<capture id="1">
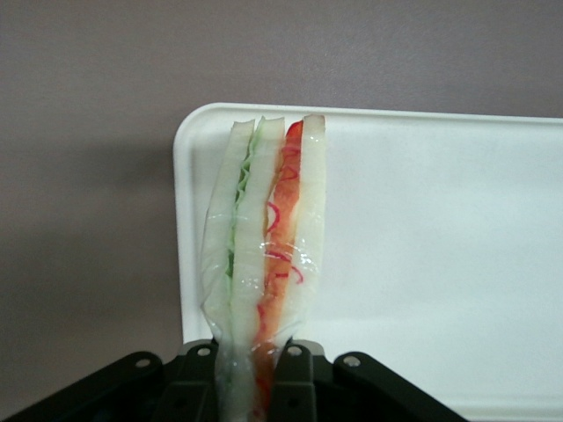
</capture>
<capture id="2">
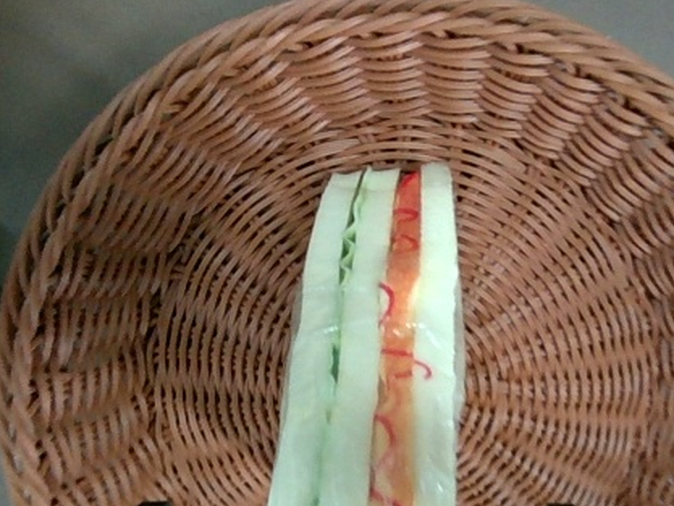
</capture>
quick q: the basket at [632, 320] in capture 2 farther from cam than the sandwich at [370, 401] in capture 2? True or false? True
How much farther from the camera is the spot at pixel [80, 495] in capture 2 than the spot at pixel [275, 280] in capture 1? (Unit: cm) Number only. 11.4
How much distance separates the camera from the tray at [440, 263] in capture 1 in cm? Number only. 28.0
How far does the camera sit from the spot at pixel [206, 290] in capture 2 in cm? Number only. 26.7
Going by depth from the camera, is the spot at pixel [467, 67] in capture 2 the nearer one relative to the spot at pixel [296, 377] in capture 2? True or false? False
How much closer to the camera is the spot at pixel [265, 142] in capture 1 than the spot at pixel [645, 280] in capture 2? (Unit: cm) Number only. 8.9
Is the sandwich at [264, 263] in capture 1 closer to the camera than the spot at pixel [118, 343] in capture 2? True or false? True
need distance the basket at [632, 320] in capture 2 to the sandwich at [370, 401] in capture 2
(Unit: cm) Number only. 13.6
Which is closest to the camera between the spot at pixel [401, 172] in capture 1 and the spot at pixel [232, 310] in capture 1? spot at pixel [232, 310] in capture 1
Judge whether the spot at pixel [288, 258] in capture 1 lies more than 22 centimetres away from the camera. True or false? False
